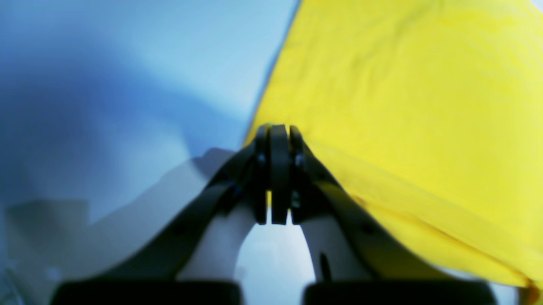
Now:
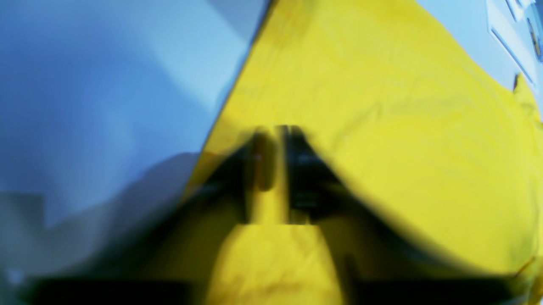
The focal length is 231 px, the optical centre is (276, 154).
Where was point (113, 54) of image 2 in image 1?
out of view
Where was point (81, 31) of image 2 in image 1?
out of view
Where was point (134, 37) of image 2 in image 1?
out of view
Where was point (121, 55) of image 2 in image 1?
out of view
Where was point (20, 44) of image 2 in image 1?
out of view
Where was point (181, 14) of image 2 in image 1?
out of view
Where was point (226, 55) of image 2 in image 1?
out of view
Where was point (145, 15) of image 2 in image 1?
out of view
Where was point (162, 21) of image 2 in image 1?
out of view
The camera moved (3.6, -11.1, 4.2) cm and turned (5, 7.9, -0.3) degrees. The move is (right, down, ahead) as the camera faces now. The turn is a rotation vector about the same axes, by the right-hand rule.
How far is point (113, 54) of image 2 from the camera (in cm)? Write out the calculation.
Match in image 1: out of view, so can't triangulate
Estimated depth ~ 15.3 cm
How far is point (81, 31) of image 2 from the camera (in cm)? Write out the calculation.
Match in image 1: out of view, so can't triangulate
Estimated depth ~ 14.8 cm
